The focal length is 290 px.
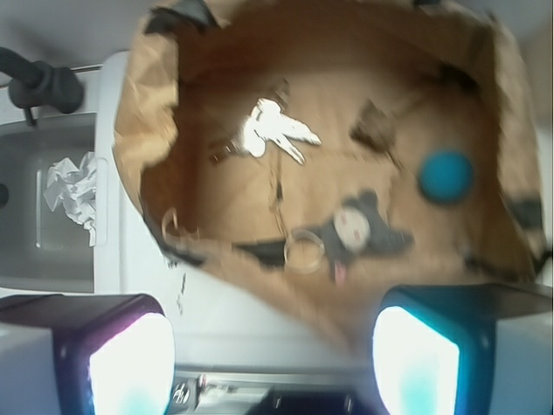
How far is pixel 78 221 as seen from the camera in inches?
12.40

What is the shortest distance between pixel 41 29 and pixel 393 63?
0.319 metres

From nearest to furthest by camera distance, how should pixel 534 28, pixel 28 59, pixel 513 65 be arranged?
pixel 513 65 < pixel 534 28 < pixel 28 59

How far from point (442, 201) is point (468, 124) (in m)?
0.069

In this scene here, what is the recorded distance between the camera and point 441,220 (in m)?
0.240

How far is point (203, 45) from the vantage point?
21.5cm

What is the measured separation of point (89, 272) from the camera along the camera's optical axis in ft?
0.990

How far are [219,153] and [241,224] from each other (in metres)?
0.067

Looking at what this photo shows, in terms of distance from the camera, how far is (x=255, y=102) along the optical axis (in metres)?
0.258

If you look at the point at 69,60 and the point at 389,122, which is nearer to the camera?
the point at 389,122

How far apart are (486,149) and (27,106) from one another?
0.432 metres

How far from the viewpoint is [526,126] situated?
13.8 cm

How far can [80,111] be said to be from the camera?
0.963ft

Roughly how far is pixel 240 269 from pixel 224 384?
0.182 m

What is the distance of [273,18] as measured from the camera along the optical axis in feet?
0.692

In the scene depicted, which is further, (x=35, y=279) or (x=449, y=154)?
(x=35, y=279)

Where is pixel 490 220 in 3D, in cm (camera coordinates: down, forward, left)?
(0.7, 20.7, -17.3)

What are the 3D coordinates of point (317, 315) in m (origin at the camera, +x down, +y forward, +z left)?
(0.046, 0.126, -0.024)

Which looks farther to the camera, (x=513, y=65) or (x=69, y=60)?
(x=69, y=60)

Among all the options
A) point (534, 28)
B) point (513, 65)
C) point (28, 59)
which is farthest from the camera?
point (28, 59)

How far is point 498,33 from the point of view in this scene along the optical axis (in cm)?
13.6

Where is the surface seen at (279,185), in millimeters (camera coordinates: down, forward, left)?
(-23, 254, -14)

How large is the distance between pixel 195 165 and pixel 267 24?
0.425 feet
